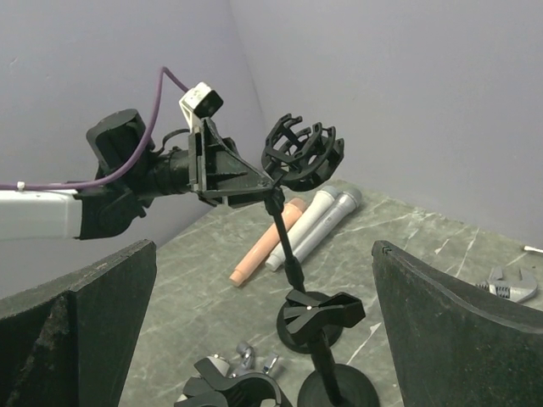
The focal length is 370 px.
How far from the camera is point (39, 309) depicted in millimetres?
80

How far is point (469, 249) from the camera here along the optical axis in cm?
64.1

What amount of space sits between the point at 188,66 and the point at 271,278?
1.635ft

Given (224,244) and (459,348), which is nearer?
(459,348)

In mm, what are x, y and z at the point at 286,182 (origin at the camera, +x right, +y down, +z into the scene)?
(17, -24, 427)

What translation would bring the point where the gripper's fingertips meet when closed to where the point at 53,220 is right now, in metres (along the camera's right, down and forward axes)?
(-0.244, 0.001, 0.269)

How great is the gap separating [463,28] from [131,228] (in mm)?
742

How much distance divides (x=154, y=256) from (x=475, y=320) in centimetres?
11.9

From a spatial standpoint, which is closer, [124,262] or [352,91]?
[124,262]

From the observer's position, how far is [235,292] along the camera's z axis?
2.295 ft

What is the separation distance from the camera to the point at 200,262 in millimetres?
792

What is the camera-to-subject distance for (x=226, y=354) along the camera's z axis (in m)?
0.604

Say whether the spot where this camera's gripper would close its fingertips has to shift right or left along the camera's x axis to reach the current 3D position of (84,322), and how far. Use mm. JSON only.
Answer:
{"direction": "left", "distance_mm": 45}

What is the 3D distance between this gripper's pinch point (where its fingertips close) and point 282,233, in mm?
339

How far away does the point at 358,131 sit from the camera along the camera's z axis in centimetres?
76.9

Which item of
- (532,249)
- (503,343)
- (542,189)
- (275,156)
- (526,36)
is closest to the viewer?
(503,343)

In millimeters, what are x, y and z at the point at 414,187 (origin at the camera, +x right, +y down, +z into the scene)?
(290, -32, 741)

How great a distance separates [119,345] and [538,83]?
0.580 m

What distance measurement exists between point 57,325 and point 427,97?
0.645 metres

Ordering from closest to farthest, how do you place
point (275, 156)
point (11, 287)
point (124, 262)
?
1. point (124, 262)
2. point (275, 156)
3. point (11, 287)

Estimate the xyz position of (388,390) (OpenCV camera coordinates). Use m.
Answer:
(0.159, 0.255, 0.498)

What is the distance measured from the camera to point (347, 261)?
690 mm

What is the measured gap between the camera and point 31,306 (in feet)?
0.265

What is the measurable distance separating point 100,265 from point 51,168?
694 millimetres

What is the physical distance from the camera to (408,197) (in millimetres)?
767

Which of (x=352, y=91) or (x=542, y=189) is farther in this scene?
(x=352, y=91)

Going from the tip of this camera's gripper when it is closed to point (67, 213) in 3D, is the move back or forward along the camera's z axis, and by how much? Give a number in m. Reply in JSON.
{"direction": "forward", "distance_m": 0.275}
